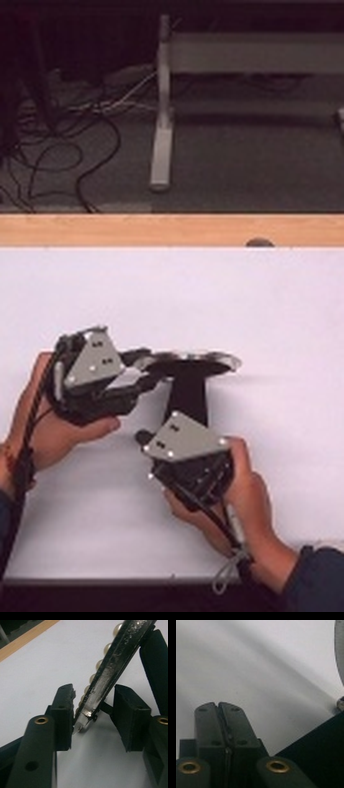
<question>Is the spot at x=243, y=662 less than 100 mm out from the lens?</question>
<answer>no</answer>
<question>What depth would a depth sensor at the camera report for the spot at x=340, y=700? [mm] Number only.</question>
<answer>198</answer>
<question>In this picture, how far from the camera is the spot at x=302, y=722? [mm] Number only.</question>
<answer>175</answer>
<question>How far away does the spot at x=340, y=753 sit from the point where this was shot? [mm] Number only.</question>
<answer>89</answer>
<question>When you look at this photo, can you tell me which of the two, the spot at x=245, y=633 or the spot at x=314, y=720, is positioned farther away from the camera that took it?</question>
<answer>spot at x=245, y=633</answer>
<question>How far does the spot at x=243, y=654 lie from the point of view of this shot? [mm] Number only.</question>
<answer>198</answer>
